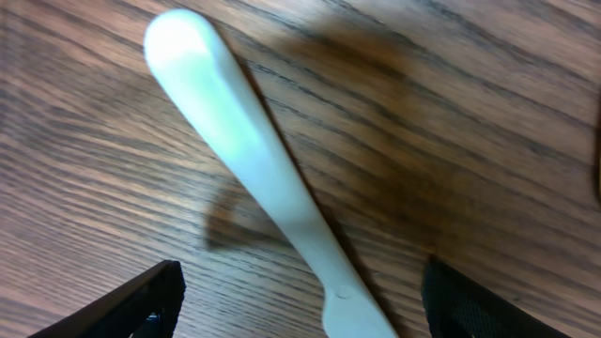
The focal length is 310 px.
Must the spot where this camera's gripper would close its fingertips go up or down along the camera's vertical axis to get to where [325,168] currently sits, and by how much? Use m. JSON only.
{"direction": "up", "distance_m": 0.035}

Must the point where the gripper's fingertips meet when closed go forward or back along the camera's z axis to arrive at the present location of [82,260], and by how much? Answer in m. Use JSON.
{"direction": "forward", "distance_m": 0.025}

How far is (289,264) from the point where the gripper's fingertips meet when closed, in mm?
10

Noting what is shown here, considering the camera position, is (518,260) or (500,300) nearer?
(500,300)

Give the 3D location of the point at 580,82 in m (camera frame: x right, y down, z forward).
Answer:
(0.069, -0.021, 0.073)

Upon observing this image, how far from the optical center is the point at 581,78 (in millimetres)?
73

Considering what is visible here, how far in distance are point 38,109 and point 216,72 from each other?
0.067 m

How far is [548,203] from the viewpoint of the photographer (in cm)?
8.4

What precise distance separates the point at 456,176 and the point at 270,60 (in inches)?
2.41

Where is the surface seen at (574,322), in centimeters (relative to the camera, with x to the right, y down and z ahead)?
(8.6, 4.8, 9.4)

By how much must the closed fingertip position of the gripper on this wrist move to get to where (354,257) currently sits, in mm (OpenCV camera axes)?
(19, -5, 5)

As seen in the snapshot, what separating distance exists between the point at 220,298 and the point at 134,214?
44mm

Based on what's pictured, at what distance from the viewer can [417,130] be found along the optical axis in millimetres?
83

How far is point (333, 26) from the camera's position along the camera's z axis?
0.078 metres

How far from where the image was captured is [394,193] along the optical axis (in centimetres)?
9.0

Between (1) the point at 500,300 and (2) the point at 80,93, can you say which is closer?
(1) the point at 500,300

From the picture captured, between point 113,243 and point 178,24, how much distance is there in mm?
84

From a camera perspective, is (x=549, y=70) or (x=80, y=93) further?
(x=80, y=93)

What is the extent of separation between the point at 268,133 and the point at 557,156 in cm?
7.8

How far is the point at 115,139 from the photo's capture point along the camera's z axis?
10.0 centimetres

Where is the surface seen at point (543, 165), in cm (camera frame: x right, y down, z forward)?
(6.6, -0.1, 8.1)

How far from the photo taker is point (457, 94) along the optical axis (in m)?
0.079

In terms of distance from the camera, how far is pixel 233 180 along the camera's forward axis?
0.098 metres

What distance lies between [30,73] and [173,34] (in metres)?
0.054

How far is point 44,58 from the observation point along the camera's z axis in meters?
0.095
